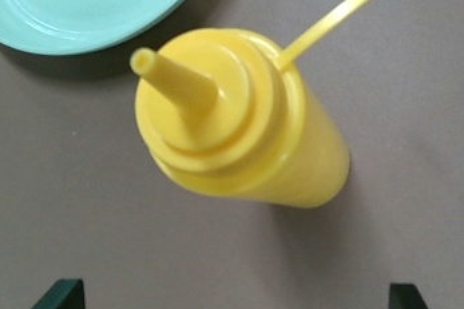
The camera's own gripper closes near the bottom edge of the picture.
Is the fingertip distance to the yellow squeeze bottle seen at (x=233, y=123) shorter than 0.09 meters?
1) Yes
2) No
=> 1) Yes
